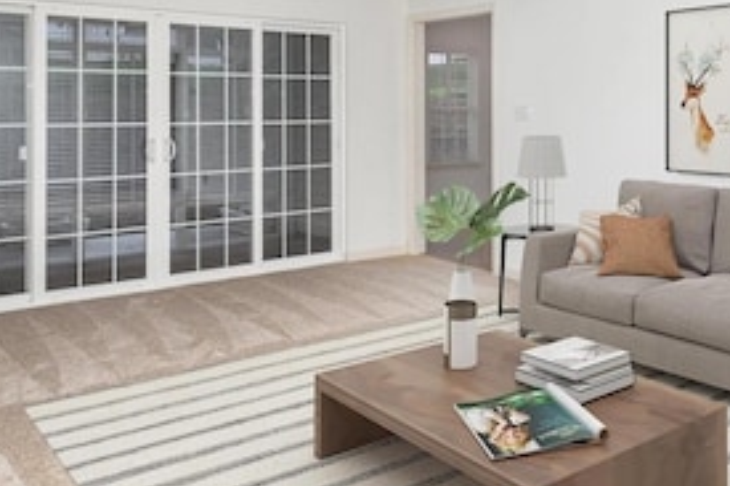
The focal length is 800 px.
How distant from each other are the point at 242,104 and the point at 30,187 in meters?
1.55

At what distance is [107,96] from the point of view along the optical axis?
5.83m

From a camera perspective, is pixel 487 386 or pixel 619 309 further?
pixel 619 309

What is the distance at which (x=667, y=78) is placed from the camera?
4614 millimetres

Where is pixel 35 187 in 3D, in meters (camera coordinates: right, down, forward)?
(-2.10, -0.41, 5.66)

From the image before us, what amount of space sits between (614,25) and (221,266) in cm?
343

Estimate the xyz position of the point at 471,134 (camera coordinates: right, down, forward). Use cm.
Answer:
(94, -97, 694)

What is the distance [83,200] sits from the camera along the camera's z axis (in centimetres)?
586

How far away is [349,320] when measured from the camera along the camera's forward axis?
512 cm

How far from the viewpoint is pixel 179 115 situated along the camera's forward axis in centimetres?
609

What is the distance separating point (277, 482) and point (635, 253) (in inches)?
84.0

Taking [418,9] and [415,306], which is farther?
[418,9]

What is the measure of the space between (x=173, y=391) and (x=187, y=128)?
2640 mm

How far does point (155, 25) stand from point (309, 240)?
206 centimetres

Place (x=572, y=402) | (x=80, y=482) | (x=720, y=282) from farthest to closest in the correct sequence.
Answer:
(x=720, y=282) → (x=80, y=482) → (x=572, y=402)

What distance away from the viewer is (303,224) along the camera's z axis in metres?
6.77

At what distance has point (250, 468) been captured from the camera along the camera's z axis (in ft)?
10.4

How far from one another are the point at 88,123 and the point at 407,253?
2760 mm

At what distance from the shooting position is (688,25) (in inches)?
174

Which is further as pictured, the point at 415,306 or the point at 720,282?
the point at 415,306

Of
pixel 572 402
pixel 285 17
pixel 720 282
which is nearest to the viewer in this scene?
pixel 572 402

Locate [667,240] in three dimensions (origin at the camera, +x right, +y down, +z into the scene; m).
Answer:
(1.62, -0.01, 4.15)

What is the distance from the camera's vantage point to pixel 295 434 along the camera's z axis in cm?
343
